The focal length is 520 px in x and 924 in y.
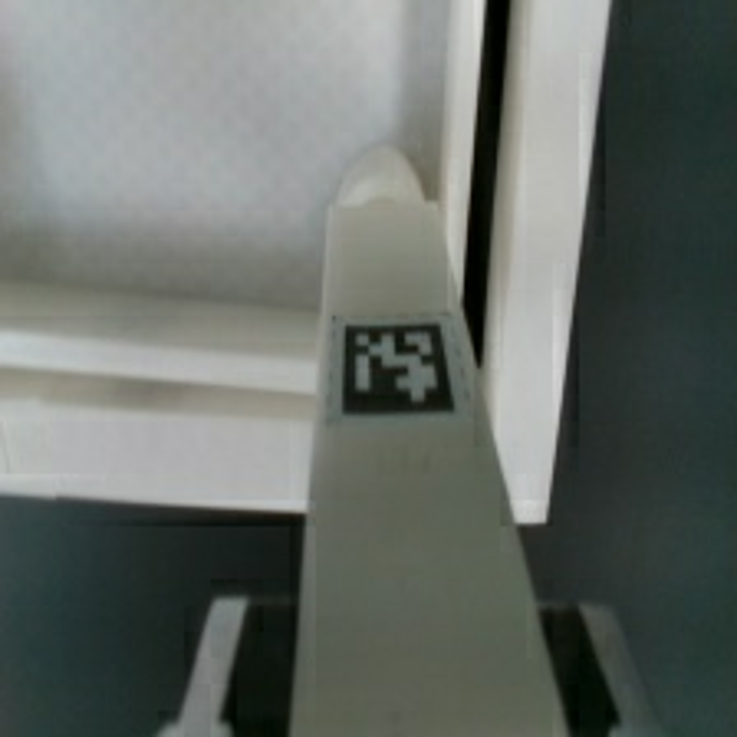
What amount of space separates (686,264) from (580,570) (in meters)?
0.079

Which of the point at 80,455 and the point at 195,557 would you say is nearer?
the point at 80,455

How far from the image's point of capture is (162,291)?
0.191 metres

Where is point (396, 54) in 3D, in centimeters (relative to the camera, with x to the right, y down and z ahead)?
(0.7, -5.7, 17.0)

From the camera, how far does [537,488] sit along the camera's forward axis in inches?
6.92

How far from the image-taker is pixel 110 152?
0.180 meters

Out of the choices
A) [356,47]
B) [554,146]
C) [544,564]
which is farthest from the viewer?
[544,564]

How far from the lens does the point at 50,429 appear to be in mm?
179

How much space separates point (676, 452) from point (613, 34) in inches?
3.76

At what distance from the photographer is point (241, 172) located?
180 millimetres

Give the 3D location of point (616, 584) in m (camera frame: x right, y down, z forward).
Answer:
(0.102, 0.052, 0.218)

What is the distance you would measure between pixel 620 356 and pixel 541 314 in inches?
2.06

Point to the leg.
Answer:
(403, 544)

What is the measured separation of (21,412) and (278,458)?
8.8 cm

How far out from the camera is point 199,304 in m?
0.189

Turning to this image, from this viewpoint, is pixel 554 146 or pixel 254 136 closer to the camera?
pixel 554 146

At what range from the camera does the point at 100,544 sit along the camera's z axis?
0.222m

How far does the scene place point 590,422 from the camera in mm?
201
